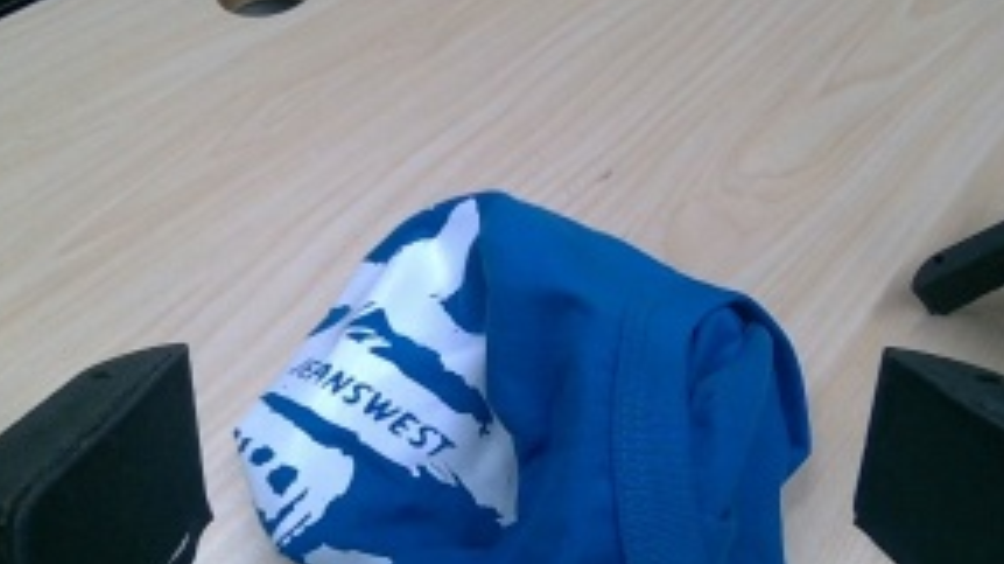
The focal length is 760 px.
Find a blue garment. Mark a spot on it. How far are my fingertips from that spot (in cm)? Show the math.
Where the fingertips would meet: at (530, 394), depth ≈ 11.4 cm
Blue garment: at (522, 439), depth ≈ 18.5 cm
Forward = object depth − fingertip depth = 18.5 − 11.4 = 7.1 cm
Right of the fingertips ≈ 0.4 cm
Down from the fingertips ≈ 1.6 cm
Total distance = √(forward² + right² + down²) = √(7.1² + 0.4² + 1.6²) = 7.3 cm
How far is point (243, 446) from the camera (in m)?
0.212
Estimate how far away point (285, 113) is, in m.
0.335
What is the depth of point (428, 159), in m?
0.316
